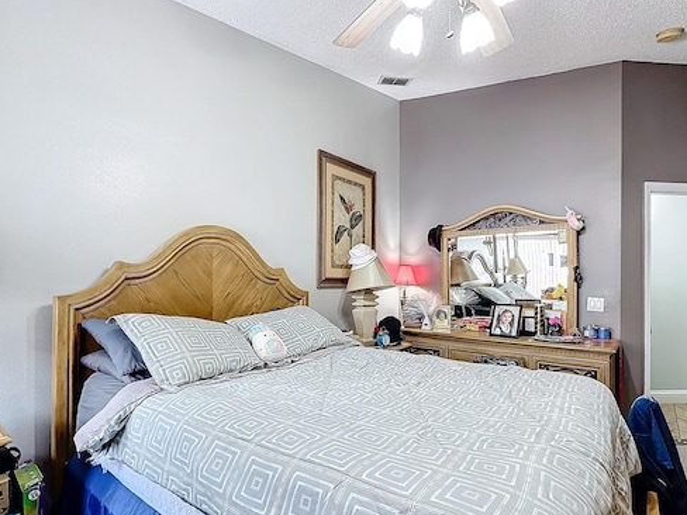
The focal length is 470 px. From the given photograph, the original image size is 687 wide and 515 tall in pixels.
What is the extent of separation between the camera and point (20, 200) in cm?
211

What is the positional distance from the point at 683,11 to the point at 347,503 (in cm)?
337

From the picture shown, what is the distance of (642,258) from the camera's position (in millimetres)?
3520

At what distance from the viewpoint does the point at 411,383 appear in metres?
2.01

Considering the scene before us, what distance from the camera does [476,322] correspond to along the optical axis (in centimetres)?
397

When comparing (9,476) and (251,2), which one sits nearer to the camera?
(9,476)

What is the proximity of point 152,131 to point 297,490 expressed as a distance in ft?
7.11

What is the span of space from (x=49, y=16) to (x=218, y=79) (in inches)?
37.0

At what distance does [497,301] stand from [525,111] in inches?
61.6

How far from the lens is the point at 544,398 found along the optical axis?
174cm

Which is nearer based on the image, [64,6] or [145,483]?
[145,483]

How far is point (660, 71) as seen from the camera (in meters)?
3.62

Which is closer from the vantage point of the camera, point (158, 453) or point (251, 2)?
point (158, 453)

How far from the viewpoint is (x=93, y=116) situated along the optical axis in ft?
7.80

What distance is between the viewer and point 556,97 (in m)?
3.79

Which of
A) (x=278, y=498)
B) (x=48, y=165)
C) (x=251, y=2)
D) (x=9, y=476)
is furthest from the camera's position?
(x=251, y=2)

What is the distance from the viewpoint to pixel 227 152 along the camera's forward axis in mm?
3012

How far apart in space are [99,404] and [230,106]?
1.96 meters

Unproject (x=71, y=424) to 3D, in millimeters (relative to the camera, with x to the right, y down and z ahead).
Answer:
(-1260, 773, 2103)

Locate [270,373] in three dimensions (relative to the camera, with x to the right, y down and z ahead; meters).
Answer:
(-0.34, 0.55, 2.16)

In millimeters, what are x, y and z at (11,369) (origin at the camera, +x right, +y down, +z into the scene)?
(-1462, 496, 2020)

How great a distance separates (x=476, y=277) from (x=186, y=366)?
2788mm

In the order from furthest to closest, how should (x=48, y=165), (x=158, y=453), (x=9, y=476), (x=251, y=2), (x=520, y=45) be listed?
(x=520, y=45) > (x=251, y=2) > (x=48, y=165) > (x=9, y=476) > (x=158, y=453)
